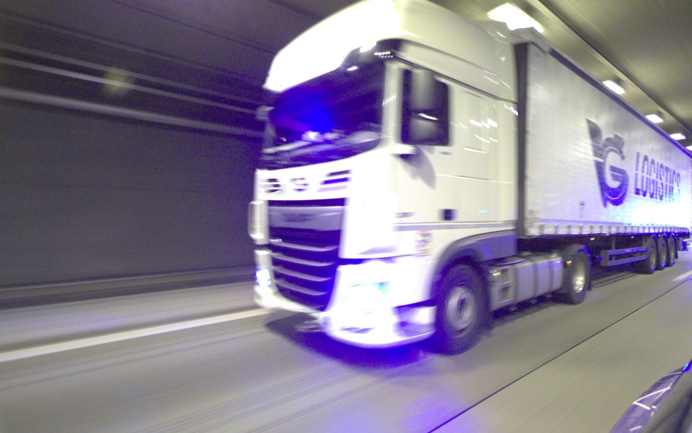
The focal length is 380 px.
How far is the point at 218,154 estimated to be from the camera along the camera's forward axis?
943 cm

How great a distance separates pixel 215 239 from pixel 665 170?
12.6 meters

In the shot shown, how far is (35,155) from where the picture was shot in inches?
279

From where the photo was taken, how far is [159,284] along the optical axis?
24.7 feet

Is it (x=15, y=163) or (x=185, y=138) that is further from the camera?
(x=185, y=138)

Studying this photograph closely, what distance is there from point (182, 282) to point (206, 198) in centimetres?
224

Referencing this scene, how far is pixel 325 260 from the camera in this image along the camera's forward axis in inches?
178

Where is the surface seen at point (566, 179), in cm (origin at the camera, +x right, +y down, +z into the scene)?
(358, -58, 614)

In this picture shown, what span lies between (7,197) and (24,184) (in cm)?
32

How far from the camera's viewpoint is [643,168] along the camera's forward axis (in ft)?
30.4

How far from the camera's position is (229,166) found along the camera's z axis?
9.62 metres

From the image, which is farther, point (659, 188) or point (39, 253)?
point (659, 188)

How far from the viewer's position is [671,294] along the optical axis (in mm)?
7310

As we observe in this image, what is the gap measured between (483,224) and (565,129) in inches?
113

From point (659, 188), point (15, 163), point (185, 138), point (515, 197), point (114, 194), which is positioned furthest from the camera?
point (659, 188)

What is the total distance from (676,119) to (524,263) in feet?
45.7

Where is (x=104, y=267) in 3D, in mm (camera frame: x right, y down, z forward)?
(-4985, 1007, 7748)

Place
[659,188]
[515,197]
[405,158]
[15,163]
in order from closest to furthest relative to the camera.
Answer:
[405,158] < [515,197] < [15,163] < [659,188]

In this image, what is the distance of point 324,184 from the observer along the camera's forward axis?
4504 millimetres

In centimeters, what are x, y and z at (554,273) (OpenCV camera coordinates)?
(328, 86, 596)

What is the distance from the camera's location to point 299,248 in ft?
16.2

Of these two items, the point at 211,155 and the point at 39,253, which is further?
the point at 211,155

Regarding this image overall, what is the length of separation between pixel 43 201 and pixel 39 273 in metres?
1.32
